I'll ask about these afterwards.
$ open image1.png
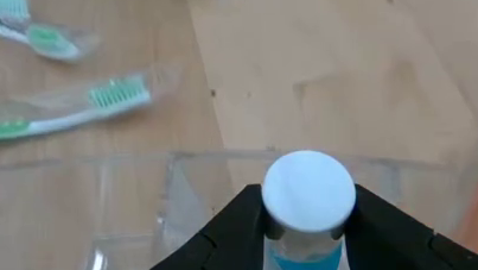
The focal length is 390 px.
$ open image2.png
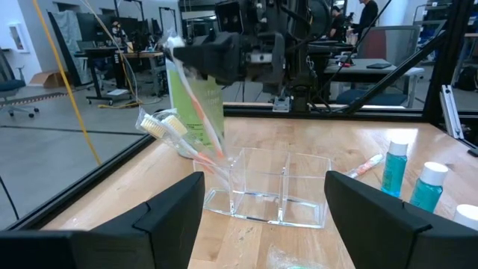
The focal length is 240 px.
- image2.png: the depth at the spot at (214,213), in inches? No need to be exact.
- Along the camera's viewing axis, the spot at (214,213) is 14 inches out.
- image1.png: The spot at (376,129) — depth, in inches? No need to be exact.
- Along the camera's viewing axis, the spot at (376,129) is 8 inches out.
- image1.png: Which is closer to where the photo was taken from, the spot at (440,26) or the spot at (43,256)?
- In the depth comparison of the spot at (440,26) and the spot at (43,256), the closer one is the spot at (43,256).
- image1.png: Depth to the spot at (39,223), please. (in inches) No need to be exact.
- Along the camera's viewing axis, the spot at (39,223) is 8 inches out.
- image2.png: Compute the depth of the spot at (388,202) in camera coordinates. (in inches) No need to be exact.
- From the lens, the spot at (388,202) is about 3 inches away.
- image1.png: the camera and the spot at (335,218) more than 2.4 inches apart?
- yes
